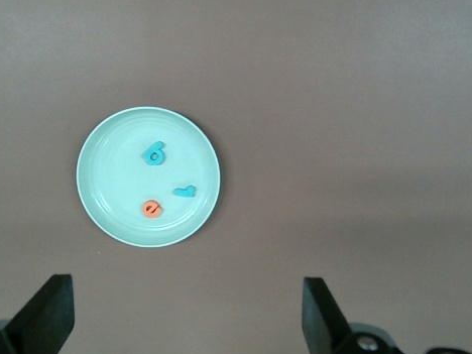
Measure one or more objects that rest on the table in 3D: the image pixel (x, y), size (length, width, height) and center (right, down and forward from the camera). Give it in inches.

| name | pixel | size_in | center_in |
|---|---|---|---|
| mint green plate | [114, 180] | [7.6, 7.6, 0.8] | [-4.8, 0.0, 21.6] |

